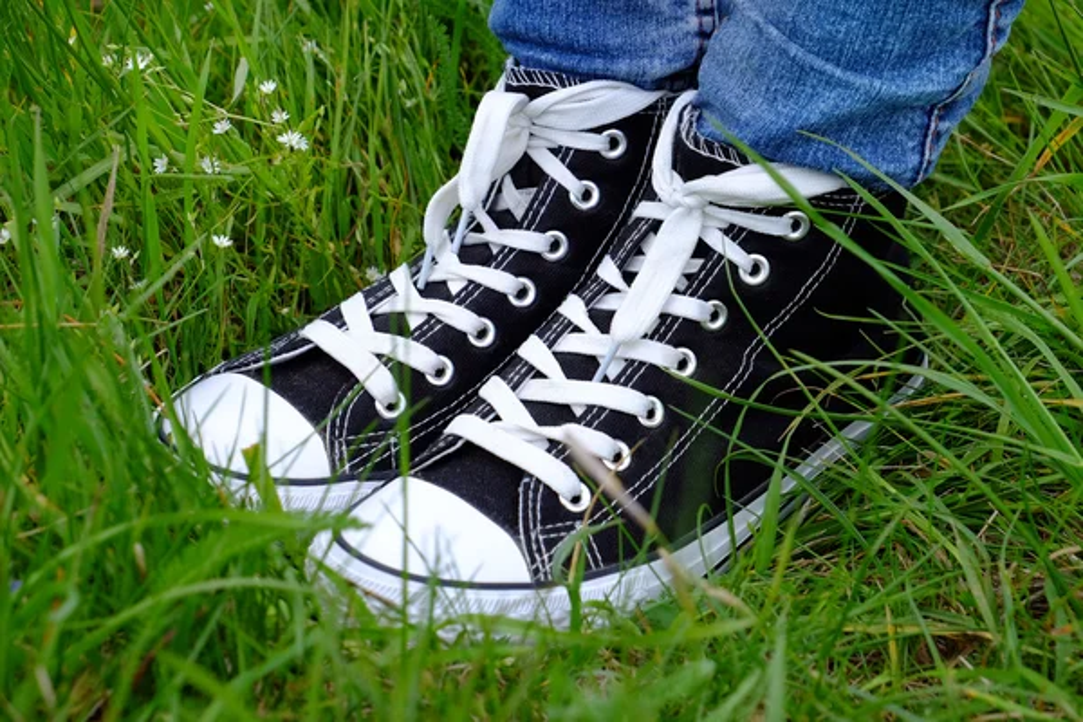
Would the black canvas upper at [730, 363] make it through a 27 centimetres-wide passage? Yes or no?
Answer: Yes.
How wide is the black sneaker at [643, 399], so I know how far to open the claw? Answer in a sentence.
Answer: My estimate is 11.6 centimetres.
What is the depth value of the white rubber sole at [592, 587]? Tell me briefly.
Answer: 69.9 centimetres, roughly.
